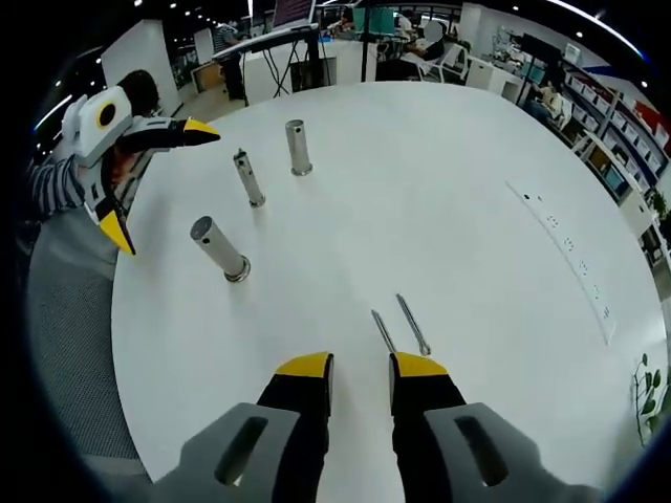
the loose cotter pins located at <413, 323>-the point at <499, 105> closer to camera: the loose cotter pins located at <413, 323>
the point at <478, 177> z distance from camera: 24.5 cm
which farther the point at <476, 320> or the point at <279, 378>: the point at <476, 320>
distance from camera to the point at <175, 166>: 28.0 cm
camera range to the point at <344, 432>: 11.6 cm
lens-to-point at <401, 190> distance: 22.6 cm
